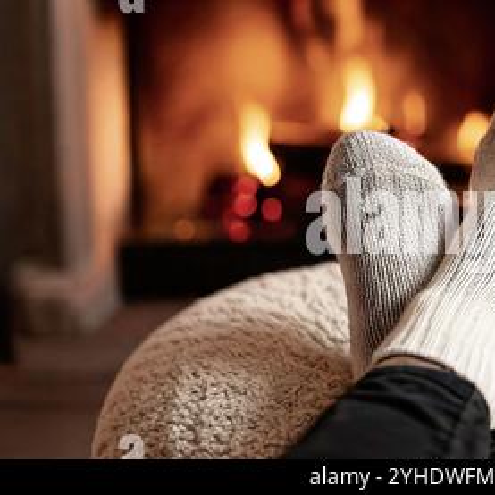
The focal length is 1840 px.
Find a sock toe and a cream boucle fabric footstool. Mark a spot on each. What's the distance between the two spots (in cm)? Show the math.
Sock toe: at (376, 159), depth: about 158.3 cm
Cream boucle fabric footstool: at (302, 367), depth: about 142.5 cm
Gap across the image: about 17.7 cm
Depth gap = 158.3 - 142.5 = 15.8 cm
Distance = sqrt(gap across the image^2 + depth gap^2) = sqrt(17.7^2 + 15.8^2) = 23.7 cm
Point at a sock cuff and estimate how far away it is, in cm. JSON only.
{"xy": [458, 347], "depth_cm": 129.7}
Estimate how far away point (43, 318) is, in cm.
233.8
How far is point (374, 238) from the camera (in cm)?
151.3
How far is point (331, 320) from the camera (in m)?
1.53
